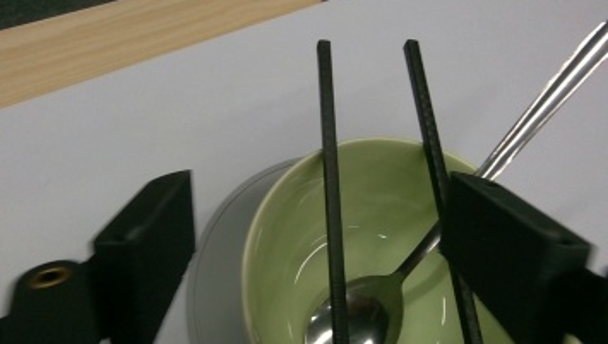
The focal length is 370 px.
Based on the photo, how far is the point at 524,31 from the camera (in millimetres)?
333

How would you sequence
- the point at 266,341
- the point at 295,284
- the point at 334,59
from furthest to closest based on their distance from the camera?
the point at 334,59 → the point at 295,284 → the point at 266,341

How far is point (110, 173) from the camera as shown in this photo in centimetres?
20.9

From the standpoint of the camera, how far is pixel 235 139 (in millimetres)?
234

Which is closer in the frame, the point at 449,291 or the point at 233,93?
the point at 449,291

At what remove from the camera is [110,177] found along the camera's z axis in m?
0.21

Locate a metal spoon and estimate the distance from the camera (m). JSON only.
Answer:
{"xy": [552, 88], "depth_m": 0.154}

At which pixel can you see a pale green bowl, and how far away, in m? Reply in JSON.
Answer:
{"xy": [389, 213], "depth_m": 0.192}

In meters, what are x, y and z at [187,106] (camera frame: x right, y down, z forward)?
(-0.077, -0.043, 0.240)

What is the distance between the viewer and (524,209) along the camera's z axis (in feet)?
0.26

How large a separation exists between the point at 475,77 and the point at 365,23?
0.317 ft

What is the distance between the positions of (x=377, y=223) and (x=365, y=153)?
46mm

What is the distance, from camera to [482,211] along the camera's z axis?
0.283 feet

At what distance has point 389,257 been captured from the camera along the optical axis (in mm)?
195

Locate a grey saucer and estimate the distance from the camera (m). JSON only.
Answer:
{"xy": [218, 264], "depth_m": 0.191}

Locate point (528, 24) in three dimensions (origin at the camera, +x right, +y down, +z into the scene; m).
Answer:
(0.199, -0.131, 0.338)

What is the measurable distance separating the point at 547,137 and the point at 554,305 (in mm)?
249

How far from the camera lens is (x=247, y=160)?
228 mm

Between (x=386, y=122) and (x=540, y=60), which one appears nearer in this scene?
(x=386, y=122)

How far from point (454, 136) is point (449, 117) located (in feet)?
0.05
